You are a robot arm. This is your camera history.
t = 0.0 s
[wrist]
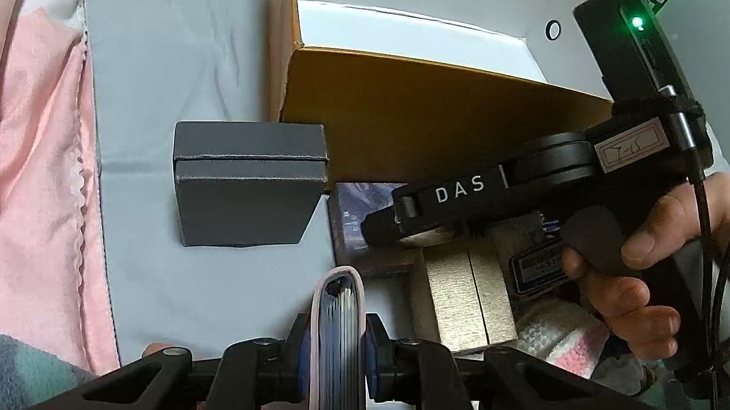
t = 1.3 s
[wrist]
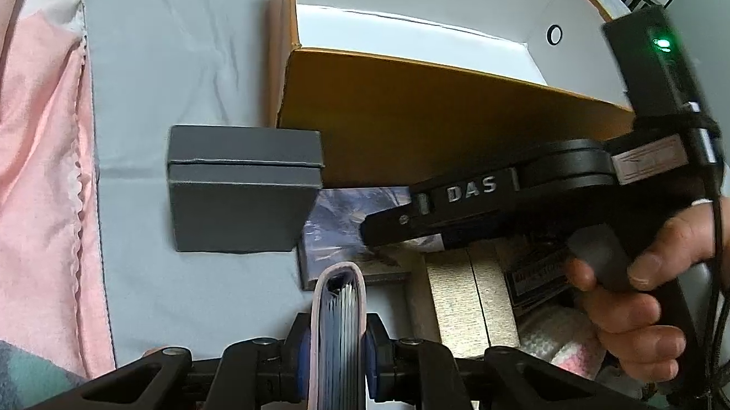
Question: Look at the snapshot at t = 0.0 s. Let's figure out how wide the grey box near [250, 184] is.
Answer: A gripper closing on the grey box near [250, 184] needs an opening of about 7.1 cm.

